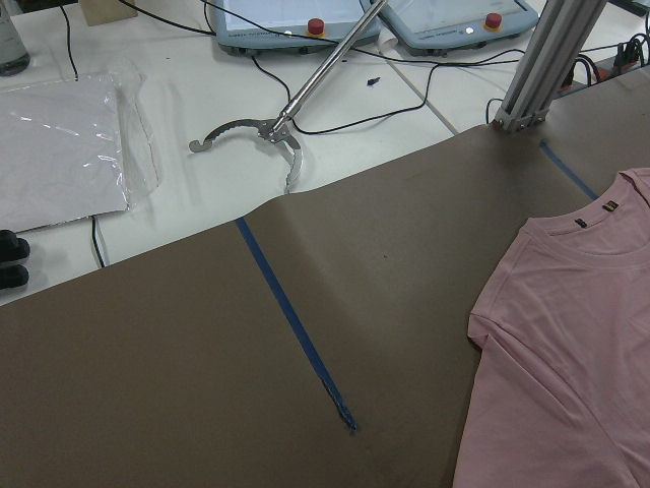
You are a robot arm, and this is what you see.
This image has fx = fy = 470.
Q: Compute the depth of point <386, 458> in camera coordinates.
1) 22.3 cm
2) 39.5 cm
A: 2)
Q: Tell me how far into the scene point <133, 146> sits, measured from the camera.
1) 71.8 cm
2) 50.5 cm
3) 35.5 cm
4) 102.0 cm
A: 1)
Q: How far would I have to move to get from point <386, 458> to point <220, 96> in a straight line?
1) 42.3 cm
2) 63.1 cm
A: 2)
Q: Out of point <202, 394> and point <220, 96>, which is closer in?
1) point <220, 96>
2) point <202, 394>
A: 2)
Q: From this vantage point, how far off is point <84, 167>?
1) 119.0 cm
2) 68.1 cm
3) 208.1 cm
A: 2)
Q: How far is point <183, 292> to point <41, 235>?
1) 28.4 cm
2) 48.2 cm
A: 1)
